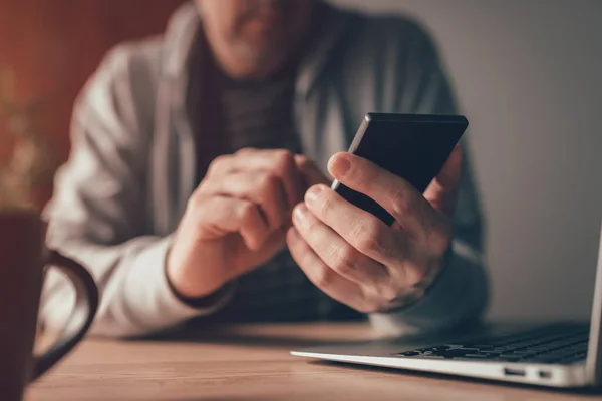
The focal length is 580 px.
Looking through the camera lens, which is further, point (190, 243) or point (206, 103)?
point (206, 103)

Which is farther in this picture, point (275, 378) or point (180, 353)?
point (180, 353)

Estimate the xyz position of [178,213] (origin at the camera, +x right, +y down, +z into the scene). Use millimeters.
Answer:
(-216, 22, 1024)

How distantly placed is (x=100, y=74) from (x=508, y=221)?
33.1 inches

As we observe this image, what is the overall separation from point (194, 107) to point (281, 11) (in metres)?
0.23

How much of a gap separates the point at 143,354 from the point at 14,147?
2.57 feet

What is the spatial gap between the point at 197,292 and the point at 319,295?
0.42 metres

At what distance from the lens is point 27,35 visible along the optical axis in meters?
1.18

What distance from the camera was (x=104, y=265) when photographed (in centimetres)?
72

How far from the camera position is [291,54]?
108cm

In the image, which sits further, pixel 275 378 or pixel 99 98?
pixel 99 98

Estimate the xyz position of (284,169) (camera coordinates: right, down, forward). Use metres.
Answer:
(-0.02, -0.03, 0.57)

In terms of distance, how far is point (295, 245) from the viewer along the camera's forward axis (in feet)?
1.92

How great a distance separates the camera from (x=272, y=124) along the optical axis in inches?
40.7

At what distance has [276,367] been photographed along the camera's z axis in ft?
1.50

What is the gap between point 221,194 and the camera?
0.60 meters

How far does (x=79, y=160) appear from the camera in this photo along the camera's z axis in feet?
3.28

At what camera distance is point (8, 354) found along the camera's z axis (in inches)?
10.9

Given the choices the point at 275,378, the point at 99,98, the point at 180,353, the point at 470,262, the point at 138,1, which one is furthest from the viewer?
the point at 138,1

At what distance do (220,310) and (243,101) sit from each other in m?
0.37

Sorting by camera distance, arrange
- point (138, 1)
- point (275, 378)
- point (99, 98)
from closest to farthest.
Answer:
point (275, 378)
point (99, 98)
point (138, 1)

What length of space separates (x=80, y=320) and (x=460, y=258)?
442 mm

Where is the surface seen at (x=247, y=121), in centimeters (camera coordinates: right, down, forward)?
(-9, -14, 103)
